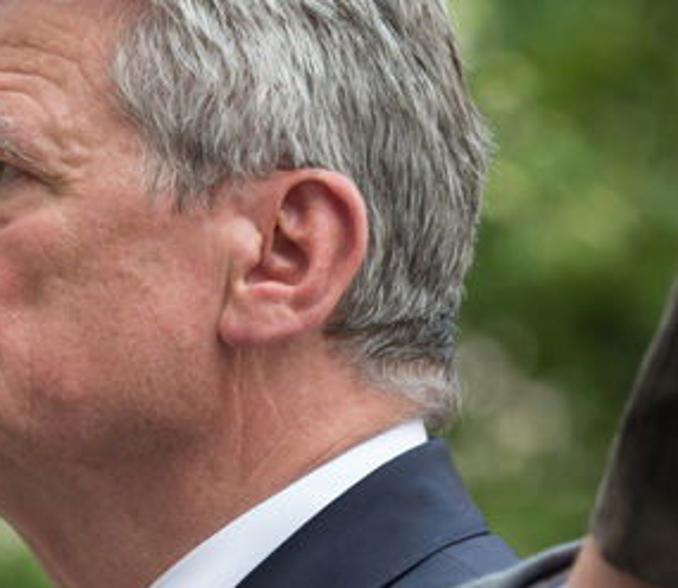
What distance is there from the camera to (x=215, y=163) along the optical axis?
188 inches

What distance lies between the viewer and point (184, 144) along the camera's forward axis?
4759 mm

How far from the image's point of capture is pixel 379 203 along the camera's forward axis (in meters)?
4.93

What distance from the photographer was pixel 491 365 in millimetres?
16324

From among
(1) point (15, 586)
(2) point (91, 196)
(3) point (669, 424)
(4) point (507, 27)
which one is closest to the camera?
(3) point (669, 424)

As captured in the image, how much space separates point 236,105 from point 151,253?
0.74ft

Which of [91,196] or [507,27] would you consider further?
[507,27]

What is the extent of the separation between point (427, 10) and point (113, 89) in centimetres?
47

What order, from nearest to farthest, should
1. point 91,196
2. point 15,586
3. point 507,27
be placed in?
point 91,196 → point 507,27 → point 15,586

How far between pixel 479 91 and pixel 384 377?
26.8 ft

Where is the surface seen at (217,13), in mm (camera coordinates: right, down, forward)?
(-151, -349, 4853)

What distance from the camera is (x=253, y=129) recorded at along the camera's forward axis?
4794mm

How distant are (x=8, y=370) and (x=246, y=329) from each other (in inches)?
11.6

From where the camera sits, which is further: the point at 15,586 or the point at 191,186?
the point at 15,586

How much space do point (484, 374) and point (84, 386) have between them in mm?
11755

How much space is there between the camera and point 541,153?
13.2 meters

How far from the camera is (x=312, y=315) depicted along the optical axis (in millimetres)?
4801

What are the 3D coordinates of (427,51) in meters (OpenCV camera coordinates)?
(0.11, -0.31, 5.02)

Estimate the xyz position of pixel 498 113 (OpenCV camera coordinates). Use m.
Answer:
(0.53, -0.61, 13.10)

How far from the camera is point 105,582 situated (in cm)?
486

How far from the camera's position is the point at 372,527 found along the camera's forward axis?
15.2ft

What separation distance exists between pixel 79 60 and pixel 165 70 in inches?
4.6
